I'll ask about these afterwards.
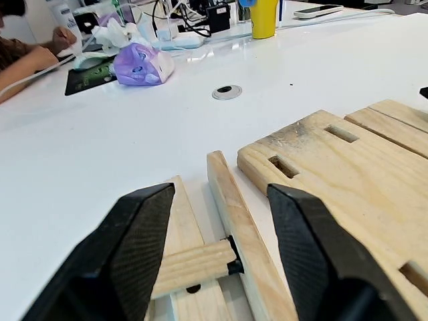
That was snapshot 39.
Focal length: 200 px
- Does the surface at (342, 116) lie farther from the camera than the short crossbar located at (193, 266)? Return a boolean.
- True
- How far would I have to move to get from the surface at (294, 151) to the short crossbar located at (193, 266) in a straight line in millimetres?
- Approx. 153 millimeters
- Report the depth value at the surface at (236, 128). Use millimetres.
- Approx. 309 millimeters
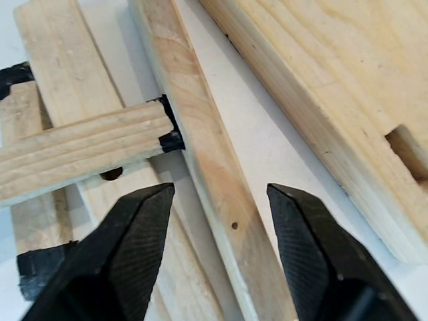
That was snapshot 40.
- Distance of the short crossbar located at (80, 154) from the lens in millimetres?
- Approx. 106 millimeters
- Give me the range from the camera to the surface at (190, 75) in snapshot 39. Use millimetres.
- Approx. 490 millimeters
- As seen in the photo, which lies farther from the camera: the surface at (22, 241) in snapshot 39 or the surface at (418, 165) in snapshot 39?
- The surface at (22, 241) in snapshot 39
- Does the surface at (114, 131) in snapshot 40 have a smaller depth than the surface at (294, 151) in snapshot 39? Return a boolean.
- True
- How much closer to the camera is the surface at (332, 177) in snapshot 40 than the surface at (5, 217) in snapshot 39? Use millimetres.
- 115 millimeters
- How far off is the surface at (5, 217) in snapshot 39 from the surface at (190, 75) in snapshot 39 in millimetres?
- Approx. 428 millimeters
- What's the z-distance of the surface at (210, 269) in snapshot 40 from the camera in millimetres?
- Approx. 119 millimeters
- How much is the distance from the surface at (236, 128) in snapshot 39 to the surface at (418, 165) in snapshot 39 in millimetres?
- Approx. 209 millimeters
